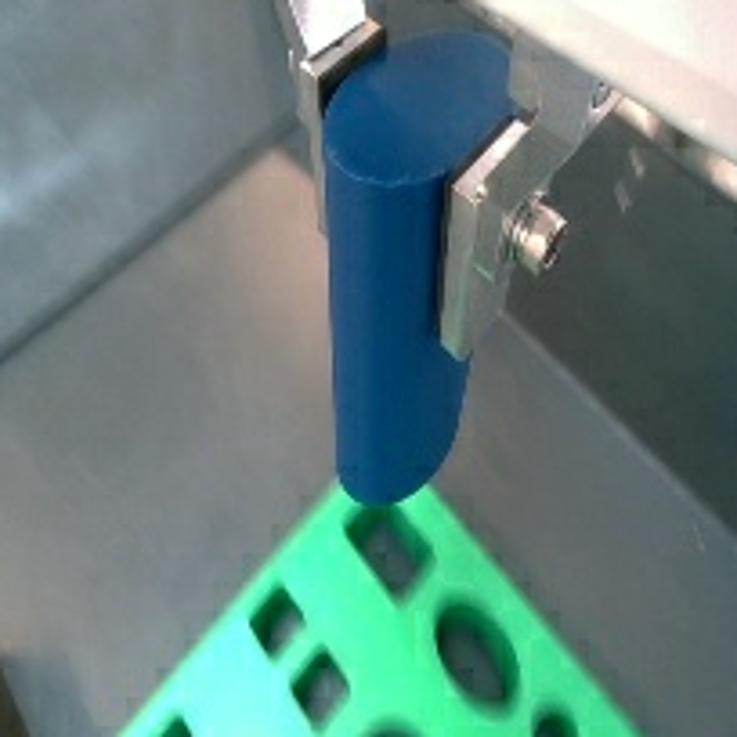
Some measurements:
Input: depth from camera for the surface at (641, 189)
A rough figure will do. Don't use digits.
Output: Thirty-five centimetres
Input: Say how far the surface at (706, 121) is from the surface at (558, 298). A rough figure will do. Don't use digits.
Output: Thirty-eight centimetres
Input: Is the surface at (355, 41) in excess of 9 centimetres from the lens? Yes or no?
Output: Yes
Input: Which is more close to camera, the surface at (45, 449) or the surface at (706, 121)?
Output: The surface at (706, 121)
